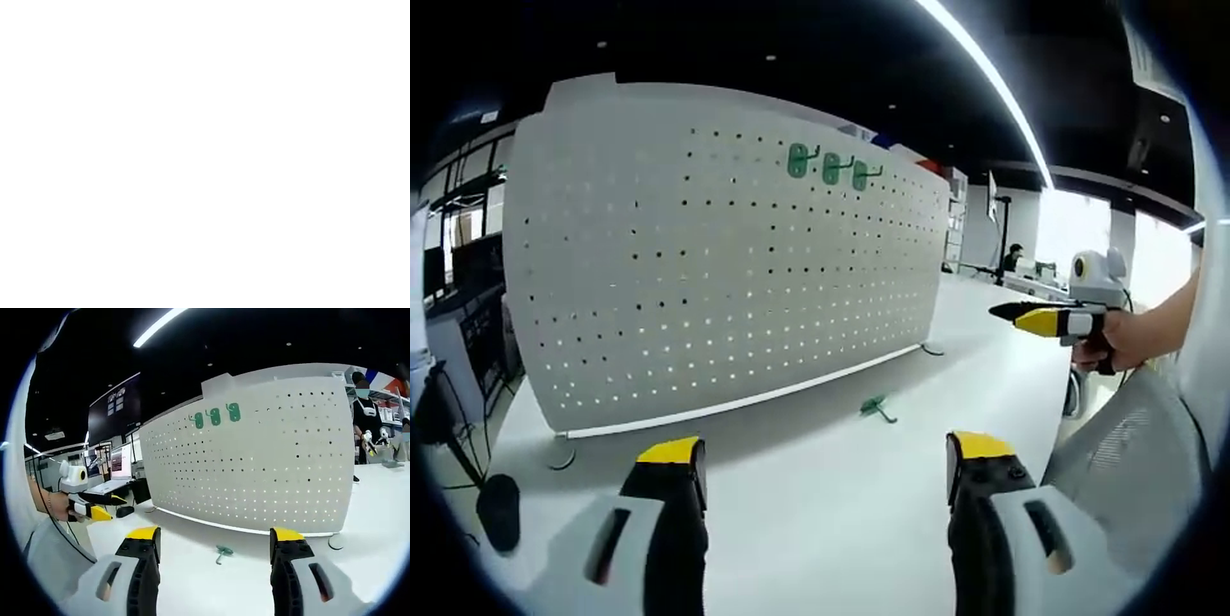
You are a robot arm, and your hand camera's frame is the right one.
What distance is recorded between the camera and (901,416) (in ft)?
1.152

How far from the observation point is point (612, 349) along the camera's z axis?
0.224 meters

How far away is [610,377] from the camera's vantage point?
0.227m

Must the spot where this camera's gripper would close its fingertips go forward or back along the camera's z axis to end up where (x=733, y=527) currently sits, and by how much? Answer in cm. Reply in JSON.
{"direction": "forward", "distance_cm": 4.9}

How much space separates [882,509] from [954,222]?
488.8 cm

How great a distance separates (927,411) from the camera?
1.174 ft

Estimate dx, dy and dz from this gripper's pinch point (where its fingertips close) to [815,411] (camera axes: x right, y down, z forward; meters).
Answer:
(-0.008, 0.084, 0.227)

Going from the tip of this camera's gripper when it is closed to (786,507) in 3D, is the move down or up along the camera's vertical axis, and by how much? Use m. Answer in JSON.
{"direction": "down", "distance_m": 0.130}

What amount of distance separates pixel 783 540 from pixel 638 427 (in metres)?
0.224

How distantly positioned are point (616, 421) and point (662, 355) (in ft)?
0.369

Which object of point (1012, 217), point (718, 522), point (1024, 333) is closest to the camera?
point (718, 522)

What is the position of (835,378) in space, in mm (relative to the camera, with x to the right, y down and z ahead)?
(19, 106, 439)

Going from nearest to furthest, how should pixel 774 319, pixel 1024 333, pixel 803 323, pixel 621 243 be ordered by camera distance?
pixel 621 243 < pixel 774 319 < pixel 803 323 < pixel 1024 333

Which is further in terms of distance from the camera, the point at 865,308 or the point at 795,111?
the point at 795,111

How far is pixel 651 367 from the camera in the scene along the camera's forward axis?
257 millimetres

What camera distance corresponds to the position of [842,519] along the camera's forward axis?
0.641 feet

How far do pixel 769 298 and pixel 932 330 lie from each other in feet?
1.719

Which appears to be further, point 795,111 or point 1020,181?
point 1020,181

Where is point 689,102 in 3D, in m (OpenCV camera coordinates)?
(-0.138, -0.218, 0.190)

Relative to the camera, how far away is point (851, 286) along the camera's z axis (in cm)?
40.1

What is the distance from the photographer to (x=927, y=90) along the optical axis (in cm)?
220.6

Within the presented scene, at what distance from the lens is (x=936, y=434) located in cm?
31.2

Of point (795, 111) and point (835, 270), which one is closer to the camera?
point (835, 270)

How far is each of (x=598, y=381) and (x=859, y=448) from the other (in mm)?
312

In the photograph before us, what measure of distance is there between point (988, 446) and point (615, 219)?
1.050 ft

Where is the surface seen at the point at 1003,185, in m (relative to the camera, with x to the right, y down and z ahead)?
(3.672, -2.597, 4.163)

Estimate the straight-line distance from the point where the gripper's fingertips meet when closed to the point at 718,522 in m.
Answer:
0.170
